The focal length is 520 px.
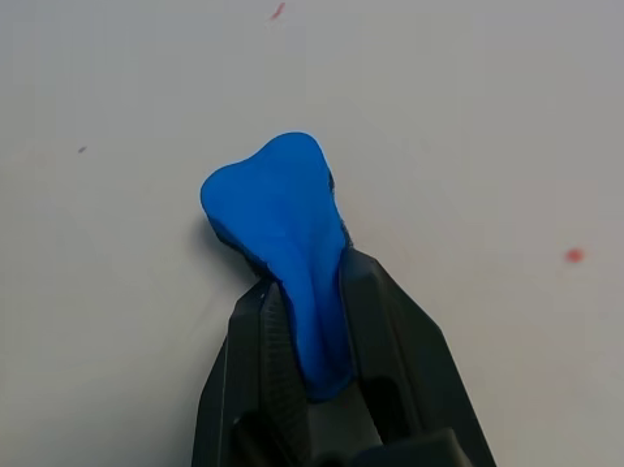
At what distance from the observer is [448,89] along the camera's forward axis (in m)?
0.16

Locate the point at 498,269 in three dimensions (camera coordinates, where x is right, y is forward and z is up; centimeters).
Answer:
(5.1, 14.2, -1.0)

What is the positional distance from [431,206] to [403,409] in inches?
3.06

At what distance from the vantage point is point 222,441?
9.2cm

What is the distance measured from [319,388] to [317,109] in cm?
8.7

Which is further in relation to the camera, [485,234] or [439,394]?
[485,234]

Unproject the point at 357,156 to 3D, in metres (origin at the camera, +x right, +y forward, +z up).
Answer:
(0.014, 0.157, 0.023)

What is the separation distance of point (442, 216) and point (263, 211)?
5.1cm

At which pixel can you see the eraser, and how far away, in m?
[287, 236], 0.134 m

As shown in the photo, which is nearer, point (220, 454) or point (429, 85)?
point (220, 454)

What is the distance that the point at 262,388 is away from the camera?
0.326 feet

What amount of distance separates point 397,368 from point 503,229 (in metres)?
0.07

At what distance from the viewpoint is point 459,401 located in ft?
0.28

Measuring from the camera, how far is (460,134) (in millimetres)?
156

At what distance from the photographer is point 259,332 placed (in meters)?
0.11

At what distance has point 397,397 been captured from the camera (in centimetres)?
8.7

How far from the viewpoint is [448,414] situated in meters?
0.08
